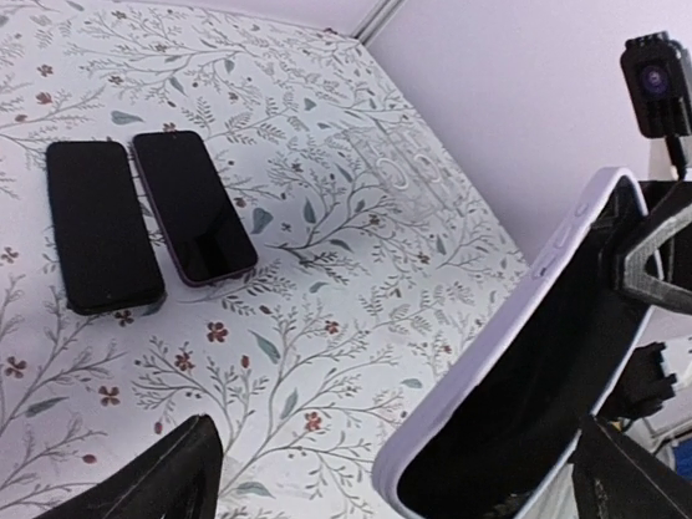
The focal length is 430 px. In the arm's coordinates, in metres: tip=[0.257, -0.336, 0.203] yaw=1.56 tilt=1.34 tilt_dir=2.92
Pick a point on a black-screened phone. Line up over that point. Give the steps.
Black-screened phone: at (486, 463)
Spot straight below the gripper: (180, 500)
Error right in the image ≈ 0.047 m
Error up in the image ≈ 0.005 m
Image right, in the arm's axes = (cos(yaw), sin(yaw)) = (cos(1.56), sin(1.56)) = (0.011, 1.000)
Image up, in the arm's axes = (-sin(yaw), cos(yaw)) = (-1.000, 0.011)
Move = error right × image right + error up × image up = 0.047 × (0.011, 1.000) + 0.005 × (-1.000, 0.011) = (-0.004, 0.047) m
Goal = tip + move = (0.257, -0.336) + (-0.004, 0.047) = (0.253, -0.289) m
Length of the move = √((-0.004)² + 0.047²) = 0.047 m
Lined up to begin with (within 0.02 m)? 0.047 ≥ 0.02, so no
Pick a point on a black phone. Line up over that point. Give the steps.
Black phone: at (212, 248)
Spot straight below the gripper: (180, 500)
Error right in the image ≈ -0.029 m (as if seen from straight overhead; perspective puts the point's pixel right of the landing spot)
Error up in the image ≈ 0.183 m
Image right, in the arm's axes = (cos(yaw), sin(yaw)) = (cos(1.56), sin(1.56)) = (0.011, 1.000)
Image up, in the arm's axes = (-sin(yaw), cos(yaw)) = (-1.000, 0.011)
Move = error right × image right + error up × image up = -0.029 × (0.011, 1.000) + 0.183 × (-1.000, 0.011) = (-0.183, -0.027) m
Goal = tip + move = (0.257, -0.336) + (-0.183, -0.027) = (0.074, -0.363) m
Length of the move = √((-0.183)² + (-0.027)²) = 0.185 m
Lined up to begin with (within 0.02 m)? 0.185 ≥ 0.02, so no
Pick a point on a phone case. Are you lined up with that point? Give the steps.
Phone case: at (436, 410)
Spot straight below the gripper: (180, 500)
Error right in the image ≈ 0.015 m
Error up in the image ≈ 0.013 m
Image right, in the arm's axes = (cos(yaw), sin(yaw)) = (cos(1.56), sin(1.56)) = (0.011, 1.000)
Image up, in the arm's axes = (-sin(yaw), cos(yaw)) = (-1.000, 0.011)
Move = error right × image right + error up × image up = 0.015 × (0.011, 1.000) + 0.013 × (-1.000, 0.011) = (-0.013, 0.015) m
Goal = tip + move = (0.257, -0.336) + (-0.013, 0.015) = (0.244, -0.321) m
Length of the move = √((-0.013)² + 0.015²) = 0.01985 m
Lined up (within 0.02 m)? 0.01985 < 0.02, so yes
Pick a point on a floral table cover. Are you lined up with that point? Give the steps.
Floral table cover: at (308, 355)
Spot straight below the gripper: (180, 500)
Error right in the image ≈ 0.073 m
Error up in the image ≈ 0.135 m
Image right, in the arm's axes = (cos(yaw), sin(yaw)) = (cos(1.56), sin(1.56)) = (0.011, 1.000)
Image up, in the arm's axes = (-sin(yaw), cos(yaw)) = (-1.000, 0.011)
Move = error right × image right + error up × image up = 0.073 × (0.011, 1.000) + 0.135 × (-1.000, 0.011) = (-0.134, 0.074) m
Goal = tip + move = (0.257, -0.336) + (-0.134, 0.074) = (0.123, -0.262) m
Length of the move = √((-0.134)² + 0.074²) = 0.153 m
Lined up (within 0.02 m)? 0.153 ≥ 0.02, so no
